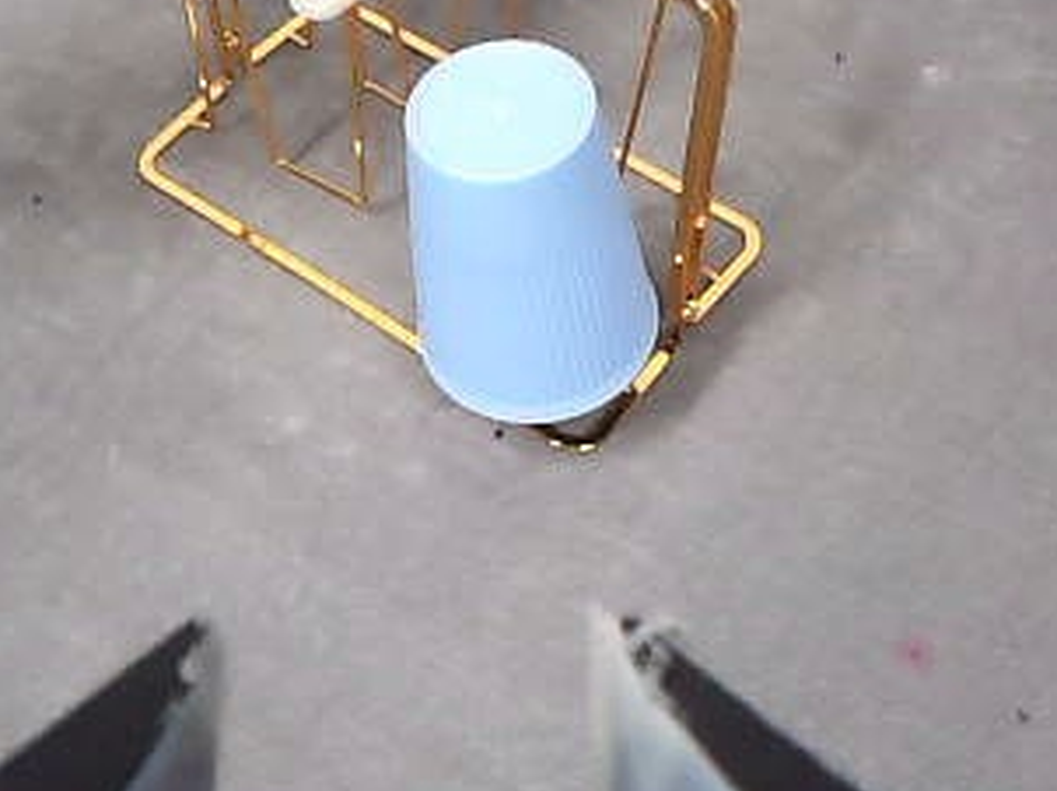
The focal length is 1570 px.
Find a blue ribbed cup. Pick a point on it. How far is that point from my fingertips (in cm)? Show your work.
Where the fingertips would meet: at (432, 659), depth ≈ 13.4 cm
Blue ribbed cup: at (533, 299), depth ≈ 46.5 cm
Ahead = object depth - fingertip depth = 46.5 - 13.4 = 33.1 cm
Right of the fingertips ≈ 3.0 cm
Down from the fingertips ≈ -4.3 cm
Straight-line distance = sqrt(ahead^2 + right^2 + down^2) = sqrt(33.1^2 + 3.0^2 + (-4.3)^2) = 33.5 cm
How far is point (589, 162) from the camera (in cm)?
44.7
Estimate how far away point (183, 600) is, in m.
0.527
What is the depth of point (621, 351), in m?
0.496
